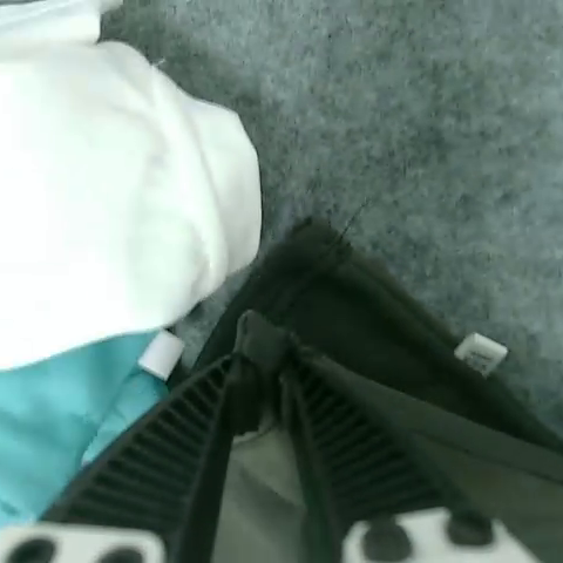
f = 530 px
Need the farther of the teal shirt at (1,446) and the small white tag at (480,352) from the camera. the small white tag
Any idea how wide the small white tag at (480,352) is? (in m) 0.017 meters
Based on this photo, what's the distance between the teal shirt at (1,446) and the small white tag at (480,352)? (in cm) 15.9 centimeters
